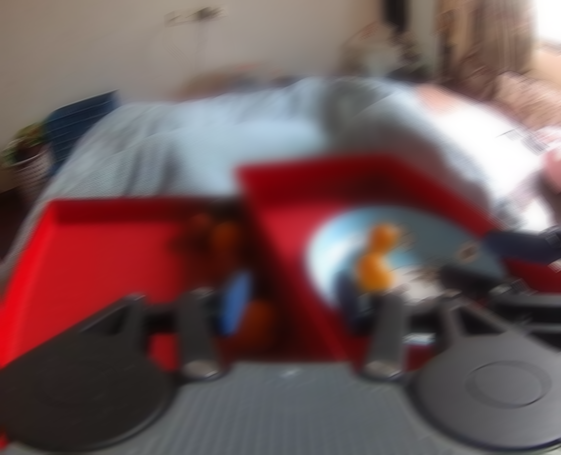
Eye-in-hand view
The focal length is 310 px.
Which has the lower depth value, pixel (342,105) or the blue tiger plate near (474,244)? blue tiger plate near (474,244)
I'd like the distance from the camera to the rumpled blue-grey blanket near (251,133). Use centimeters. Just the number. 55.5
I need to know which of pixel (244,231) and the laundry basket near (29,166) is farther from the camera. laundry basket near (29,166)
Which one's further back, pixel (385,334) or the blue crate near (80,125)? blue crate near (80,125)
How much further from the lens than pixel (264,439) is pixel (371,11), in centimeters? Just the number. 186.1
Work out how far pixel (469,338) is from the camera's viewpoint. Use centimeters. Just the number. 6.3
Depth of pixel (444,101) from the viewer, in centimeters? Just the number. 118.3
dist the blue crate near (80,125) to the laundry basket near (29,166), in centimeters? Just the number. 40.5
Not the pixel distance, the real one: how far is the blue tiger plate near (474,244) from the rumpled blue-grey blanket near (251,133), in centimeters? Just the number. 42.3
